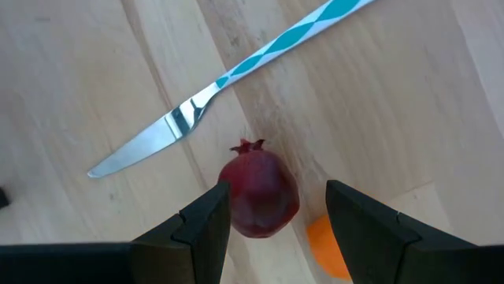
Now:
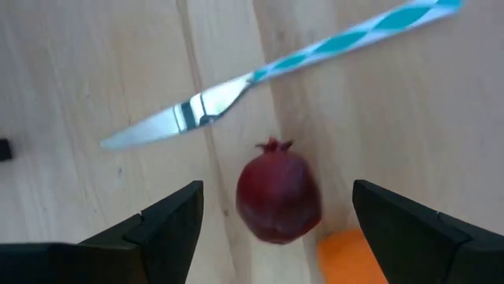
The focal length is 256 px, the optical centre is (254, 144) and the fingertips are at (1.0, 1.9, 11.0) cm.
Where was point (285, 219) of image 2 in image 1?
[264, 214]
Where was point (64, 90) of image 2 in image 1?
[44, 130]
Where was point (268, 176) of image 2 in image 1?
[245, 175]
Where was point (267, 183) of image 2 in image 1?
[244, 182]
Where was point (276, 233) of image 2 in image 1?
[258, 229]
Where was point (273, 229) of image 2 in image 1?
[254, 225]
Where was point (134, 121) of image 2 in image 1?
[115, 147]
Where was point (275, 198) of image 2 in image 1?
[253, 195]
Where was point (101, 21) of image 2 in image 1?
[66, 61]
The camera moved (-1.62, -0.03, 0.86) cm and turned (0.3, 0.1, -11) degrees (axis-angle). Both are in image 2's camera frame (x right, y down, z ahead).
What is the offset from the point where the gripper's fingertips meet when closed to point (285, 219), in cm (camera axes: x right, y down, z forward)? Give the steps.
In image 1: (264, 214)
Lens distortion: small
With the camera's turn undone = (264, 214) rotated by (-0.3, -0.1, 11) degrees = (250, 216)
Parallax in x = 250 - 285 = -35 px
Pixels from centre = 250 - 254 = -4 px
Depth = (focal length * move right - pixels from centre * move ahead) / parallax = (256 * (-1.62) - (-4) * 0.86) / (-35) = (-414.72 - (-3.44)) / (-35) = -411.28 / (-35) = 11.8 cm
Right of the camera = (x - centre x) * depth / focal length = (285 - 254) * 11.8 / 256 = 1.4 cm
Down from the camera = (y - centre y) * depth / focal length = (219 - 144) * 11.8 / 256 = 3.5 cm
From the fingertips = (right, down, depth) - fingertips = (1.4, 3.5, 11.8) - (1.0, 1.9, 11.0) = (0.4, 1.6, 0.8) cm
Between the fingers? maybe
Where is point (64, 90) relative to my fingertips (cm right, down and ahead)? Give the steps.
In image 1: (44, 130)
Lens distortion: small, but the parallax is too slight for a reliable depth
Depth ~ 17.0 cm
Right of the camera = (x - centre x) * depth / focal length = (64 - 254) * 17.0 / 256 = -12.6 cm
Down from the camera = (y - centre y) * depth / focal length = (90 - 144) * 17.0 / 256 = -3.6 cm
From the fingertips = (right, down, depth) - fingertips = (-12.6, -3.6, 17.0) - (1.0, 1.9, 11.0) = (-13.6, -5.5, 6.0) cm
Between the fingers? no
